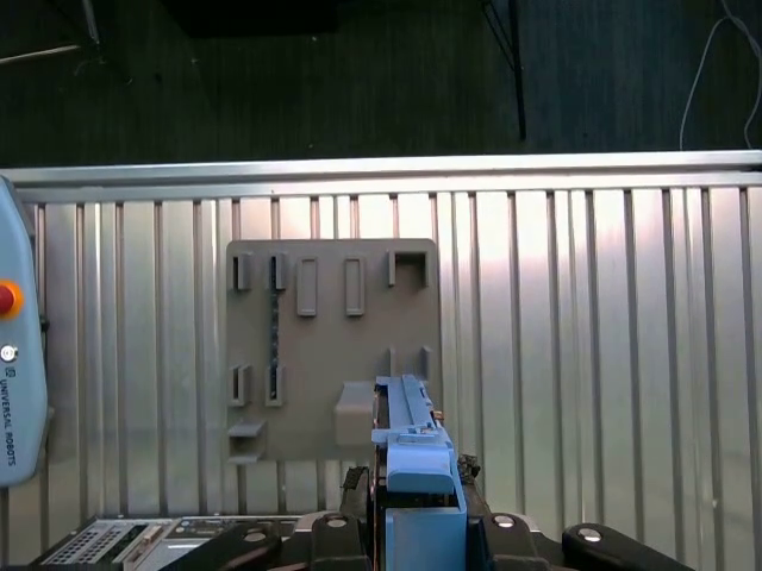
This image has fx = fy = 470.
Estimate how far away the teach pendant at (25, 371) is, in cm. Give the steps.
Physical size ≈ 25.3 cm
Edge pixels: (25, 211), (25, 481)
Size in the image = 481 - 211 = 270 px
Depth = focal length * physical size / size in the image = 470 * 25.3 / 270 = 44.0 cm
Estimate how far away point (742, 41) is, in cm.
132.9
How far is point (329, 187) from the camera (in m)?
0.472
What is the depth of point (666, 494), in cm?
46.8
